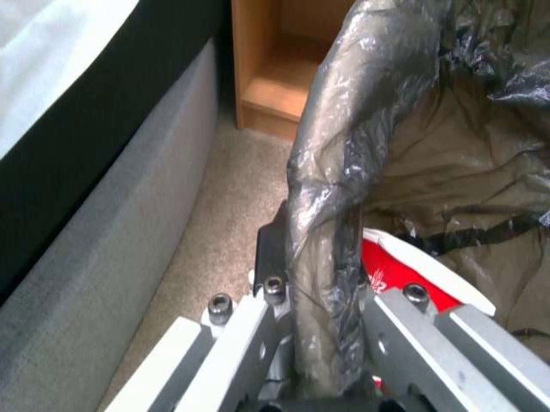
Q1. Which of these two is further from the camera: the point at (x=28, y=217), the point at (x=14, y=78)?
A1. point at (x=28, y=217)

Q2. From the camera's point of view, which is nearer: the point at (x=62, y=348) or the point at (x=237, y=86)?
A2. point at (x=62, y=348)

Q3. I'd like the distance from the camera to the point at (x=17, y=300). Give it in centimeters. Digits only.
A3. 24

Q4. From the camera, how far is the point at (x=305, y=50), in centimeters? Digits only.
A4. 73

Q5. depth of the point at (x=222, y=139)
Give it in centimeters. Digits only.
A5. 64

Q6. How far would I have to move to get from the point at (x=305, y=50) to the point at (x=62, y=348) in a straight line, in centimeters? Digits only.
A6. 67

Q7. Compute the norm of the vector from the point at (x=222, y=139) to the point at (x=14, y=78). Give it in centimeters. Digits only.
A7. 49

